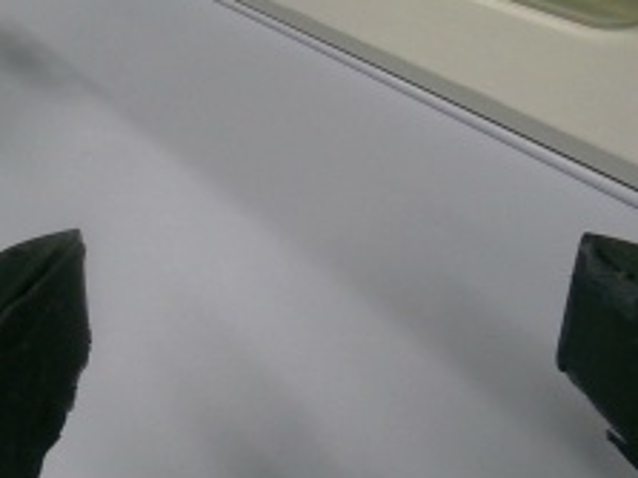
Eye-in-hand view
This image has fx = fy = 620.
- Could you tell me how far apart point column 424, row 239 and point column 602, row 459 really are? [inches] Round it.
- 3 inches
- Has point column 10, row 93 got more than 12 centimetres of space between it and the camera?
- Yep
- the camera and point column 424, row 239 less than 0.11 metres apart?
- Nope
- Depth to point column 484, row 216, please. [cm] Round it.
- Approximately 21 centimetres.
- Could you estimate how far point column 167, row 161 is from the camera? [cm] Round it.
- I'd say 24 centimetres.
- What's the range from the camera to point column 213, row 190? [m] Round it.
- 0.23 metres from the camera.
